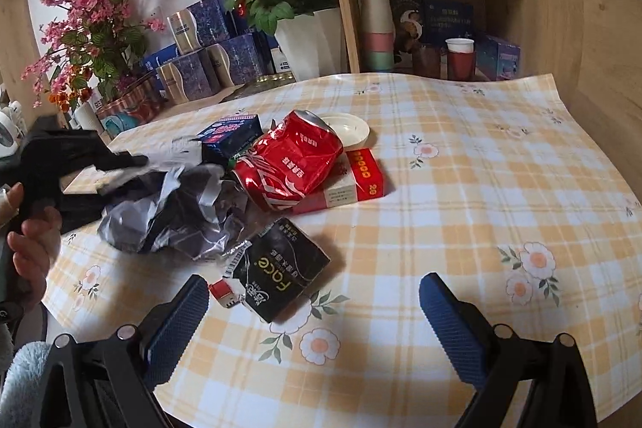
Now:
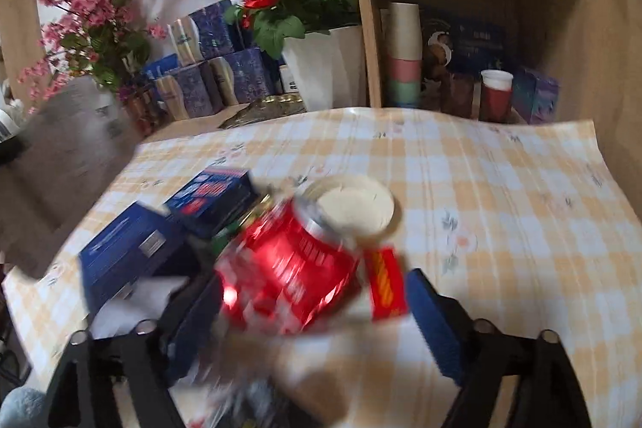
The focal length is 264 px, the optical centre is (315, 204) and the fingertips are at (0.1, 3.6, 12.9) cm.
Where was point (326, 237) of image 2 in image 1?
[321, 125]
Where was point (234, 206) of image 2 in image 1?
[245, 142]
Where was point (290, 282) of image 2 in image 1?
[294, 167]
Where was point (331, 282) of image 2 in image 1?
[323, 160]
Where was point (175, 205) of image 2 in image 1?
[199, 139]
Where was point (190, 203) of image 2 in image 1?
[211, 137]
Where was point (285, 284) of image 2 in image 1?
[290, 168]
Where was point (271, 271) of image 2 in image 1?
[279, 162]
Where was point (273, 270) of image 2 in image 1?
[280, 161]
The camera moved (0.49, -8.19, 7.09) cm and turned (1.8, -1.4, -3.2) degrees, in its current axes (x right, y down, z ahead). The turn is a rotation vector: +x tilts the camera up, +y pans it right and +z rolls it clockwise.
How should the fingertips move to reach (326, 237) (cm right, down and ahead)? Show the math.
In image 1: (321, 125)
Lens distortion: small
With the camera's turn undone = (321, 125) rotated by (-1.8, 1.4, 3.2) degrees = (332, 135)
Shift in y = 135 - 237 = -102 px
Pixels from centre = 135 - 204 = -69 px
Depth = (focal length × move down - pixels from centre × move ahead) / shift = (264 × (-8.19) - (-69) × 7.09) / (-102) = (-2162.16 - (-489.21)) / (-102) = -1672.95 / (-102) = 16.4 cm
Right of the camera = (x - centre x) × depth / focal length = (326 - 315) × 16.4 / 264 = 0.7 cm
Down from the camera = (y - centre y) × depth / focal length = (237 - 204) × 16.4 / 264 = 2.0 cm
From the fingertips = (right, down, depth) - fingertips = (0.7, 2.0, 16.4) - (0.1, 3.6, 12.9) = (0.6, -1.6, 3.5) cm
Between the fingers? no
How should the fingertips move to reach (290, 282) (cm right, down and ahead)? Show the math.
In image 1: (294, 167)
Lens distortion: small
With the camera's turn undone = (294, 167) rotated by (-1.8, 1.4, 3.2) degrees = (302, 175)
Shift in y = 175 - 282 = -107 px
Pixels from centre = 175 - 204 = -29 px
Depth = (focal length × move down - pixels from centre × move ahead) / shift = (264 × (-8.19) - (-29) × 7.09) / (-107) = (-2162.16 - (-205.61)) / (-107) = -1956.55 / (-107) = 18.3 cm
Right of the camera ≈ -1.7 cm
Down from the camera ≈ 5.6 cm
From the fingertips = (right, down, depth) - fingertips = (-1.7, 5.6, 18.3) - (0.1, 3.6, 12.9) = (-1.8, 2.0, 5.4) cm
Between the fingers? no
